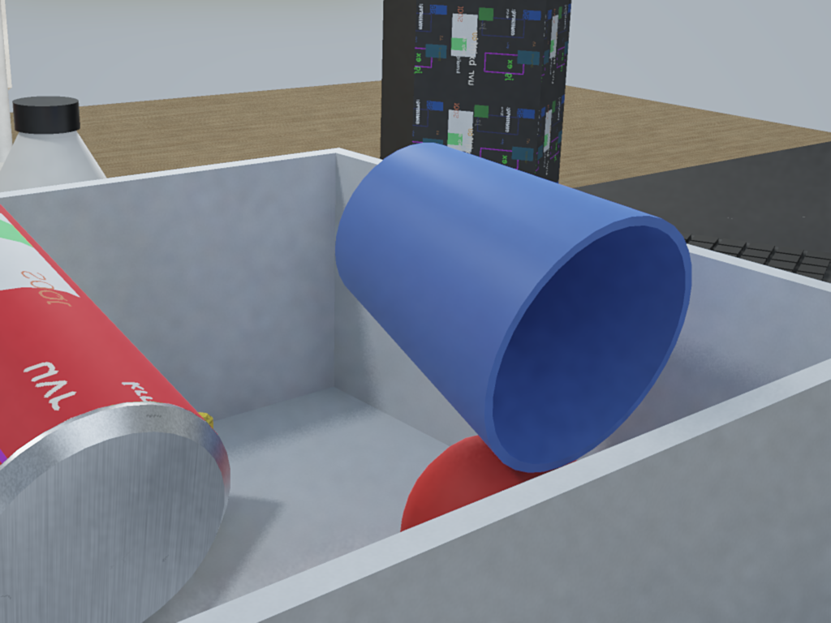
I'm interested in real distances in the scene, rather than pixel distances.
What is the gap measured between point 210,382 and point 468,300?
0.236 meters

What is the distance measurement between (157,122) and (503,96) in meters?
4.321

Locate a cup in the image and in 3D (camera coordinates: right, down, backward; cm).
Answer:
(478, 274), at (1.7, -1.0, -32.5)

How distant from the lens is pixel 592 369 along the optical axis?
38.3 cm

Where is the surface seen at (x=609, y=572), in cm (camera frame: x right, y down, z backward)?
(4.2, 5.6, -25.2)

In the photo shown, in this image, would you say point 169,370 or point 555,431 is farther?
point 169,370

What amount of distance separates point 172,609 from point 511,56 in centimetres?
36.0

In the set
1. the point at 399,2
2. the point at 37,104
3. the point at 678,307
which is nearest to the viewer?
the point at 678,307

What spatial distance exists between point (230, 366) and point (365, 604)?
0.342 meters

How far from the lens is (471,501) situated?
0.353 meters

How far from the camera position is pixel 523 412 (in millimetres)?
375

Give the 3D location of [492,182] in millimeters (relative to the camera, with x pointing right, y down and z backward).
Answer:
(23, -39, -351)

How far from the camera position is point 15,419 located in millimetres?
230

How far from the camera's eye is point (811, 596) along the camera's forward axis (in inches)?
12.68

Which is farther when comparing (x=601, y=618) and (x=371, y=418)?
(x=371, y=418)

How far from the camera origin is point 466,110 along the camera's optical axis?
65.0 centimetres

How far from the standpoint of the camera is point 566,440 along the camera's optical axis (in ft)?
1.208

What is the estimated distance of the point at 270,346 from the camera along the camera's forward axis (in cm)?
54.9
